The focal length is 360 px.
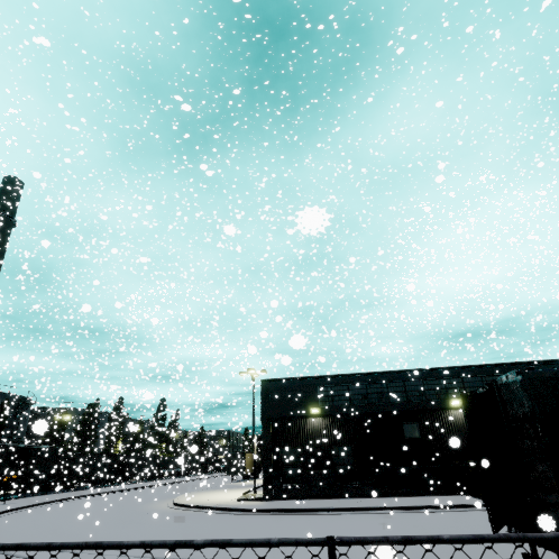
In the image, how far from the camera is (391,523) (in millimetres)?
14563

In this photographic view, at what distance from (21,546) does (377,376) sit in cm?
2540

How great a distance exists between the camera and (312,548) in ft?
35.7

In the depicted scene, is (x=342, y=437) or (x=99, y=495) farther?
(x=99, y=495)

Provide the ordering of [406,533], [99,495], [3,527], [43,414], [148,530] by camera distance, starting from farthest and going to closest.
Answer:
[43,414] > [99,495] > [3,527] > [148,530] > [406,533]

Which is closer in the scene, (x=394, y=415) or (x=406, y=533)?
(x=406, y=533)

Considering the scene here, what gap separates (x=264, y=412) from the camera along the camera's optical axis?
2475cm

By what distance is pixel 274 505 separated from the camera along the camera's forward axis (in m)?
19.6

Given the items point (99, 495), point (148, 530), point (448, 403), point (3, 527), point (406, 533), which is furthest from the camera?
point (99, 495)

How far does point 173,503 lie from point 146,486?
83.5 ft

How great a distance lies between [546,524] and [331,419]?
2214 cm

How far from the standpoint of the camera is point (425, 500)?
19.7 metres

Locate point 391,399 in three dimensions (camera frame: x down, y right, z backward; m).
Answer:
(8.65, 7.78, -24.50)

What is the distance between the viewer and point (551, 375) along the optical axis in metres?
5.99

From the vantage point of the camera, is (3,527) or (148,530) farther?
(3,527)

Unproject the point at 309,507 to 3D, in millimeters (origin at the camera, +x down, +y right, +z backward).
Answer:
(12360, 1594, -18117)

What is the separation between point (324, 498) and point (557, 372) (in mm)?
20495

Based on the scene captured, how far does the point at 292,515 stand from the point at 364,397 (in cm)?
966

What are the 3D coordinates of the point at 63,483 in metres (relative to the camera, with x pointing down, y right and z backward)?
(24.58, -25.51, -40.04)

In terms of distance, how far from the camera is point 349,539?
5.77 ft

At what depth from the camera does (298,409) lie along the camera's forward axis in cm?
2477

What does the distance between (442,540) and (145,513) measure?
985 inches

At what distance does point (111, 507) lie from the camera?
81.1 ft
